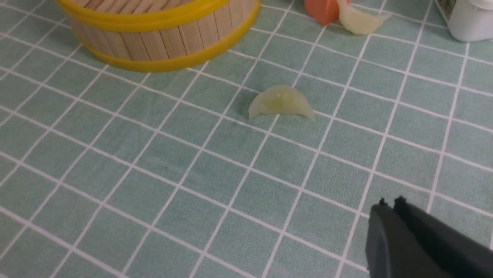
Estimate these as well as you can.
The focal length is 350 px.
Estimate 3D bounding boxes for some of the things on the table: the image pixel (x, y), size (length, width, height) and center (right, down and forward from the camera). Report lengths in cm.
- translucent half-round slice: [281, 99], [6.0, 1.9, 2.8], [3.3, -3.1, 32.3] cm

